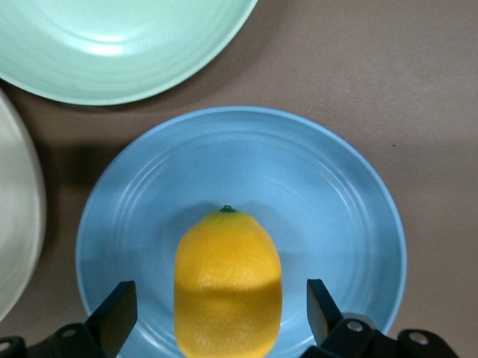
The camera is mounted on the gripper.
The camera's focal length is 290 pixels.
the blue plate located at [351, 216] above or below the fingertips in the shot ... above
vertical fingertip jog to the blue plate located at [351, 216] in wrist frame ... up 3.5 cm
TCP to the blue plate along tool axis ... 1.9 cm
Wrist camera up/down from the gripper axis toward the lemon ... up
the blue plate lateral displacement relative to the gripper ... right 8.0 cm
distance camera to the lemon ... 13.9 cm
